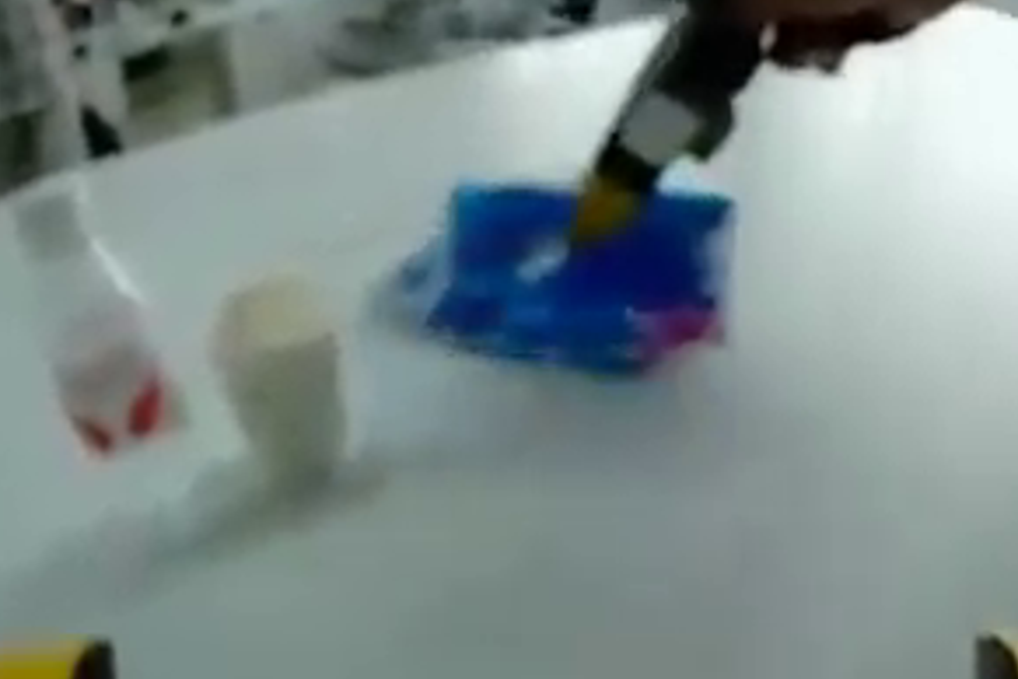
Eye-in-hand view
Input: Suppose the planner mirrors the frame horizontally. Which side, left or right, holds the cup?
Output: right
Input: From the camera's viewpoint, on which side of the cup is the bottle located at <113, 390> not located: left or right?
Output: right
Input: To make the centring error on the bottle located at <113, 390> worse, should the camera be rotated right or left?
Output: right
